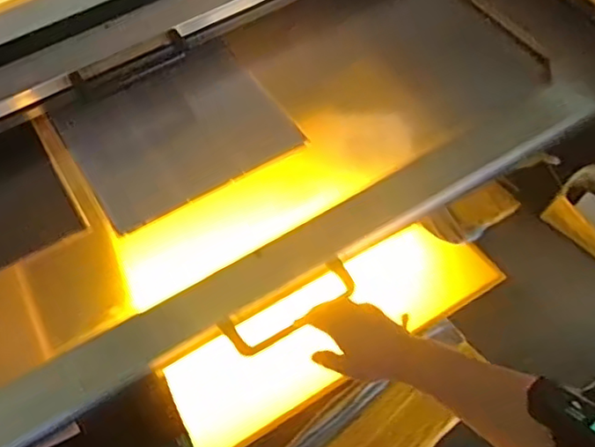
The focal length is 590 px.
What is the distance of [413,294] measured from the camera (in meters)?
1.16

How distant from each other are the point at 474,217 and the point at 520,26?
35.8cm

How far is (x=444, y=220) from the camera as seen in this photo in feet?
3.72

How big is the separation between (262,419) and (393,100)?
2.277ft

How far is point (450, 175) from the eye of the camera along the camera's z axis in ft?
4.00

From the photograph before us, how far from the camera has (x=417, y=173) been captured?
4.019 ft

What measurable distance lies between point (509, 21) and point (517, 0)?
1.51 inches

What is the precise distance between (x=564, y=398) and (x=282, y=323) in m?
0.45

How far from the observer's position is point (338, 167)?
1.25m

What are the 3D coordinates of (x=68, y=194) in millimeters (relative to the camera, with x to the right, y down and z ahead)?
(-365, -46, 909)

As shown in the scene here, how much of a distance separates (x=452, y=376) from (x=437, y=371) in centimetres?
1.5

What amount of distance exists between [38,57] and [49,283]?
1.314ft

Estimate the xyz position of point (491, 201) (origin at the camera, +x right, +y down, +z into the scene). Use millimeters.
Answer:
(349, -40, 1153)

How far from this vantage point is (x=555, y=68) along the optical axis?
3.877 ft

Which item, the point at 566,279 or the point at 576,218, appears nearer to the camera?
the point at 576,218

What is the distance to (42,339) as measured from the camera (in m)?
0.88

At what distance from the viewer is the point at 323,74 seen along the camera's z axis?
4.135 feet

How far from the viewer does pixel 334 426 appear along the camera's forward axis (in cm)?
88.8

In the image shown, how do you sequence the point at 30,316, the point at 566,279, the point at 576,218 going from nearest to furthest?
the point at 30,316
the point at 576,218
the point at 566,279

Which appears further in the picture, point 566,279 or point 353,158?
point 566,279

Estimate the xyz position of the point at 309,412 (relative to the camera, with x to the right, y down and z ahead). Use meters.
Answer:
(0.015, 0.279, 0.893)

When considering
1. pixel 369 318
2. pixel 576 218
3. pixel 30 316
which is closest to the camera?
pixel 369 318

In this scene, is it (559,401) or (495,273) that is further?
(495,273)
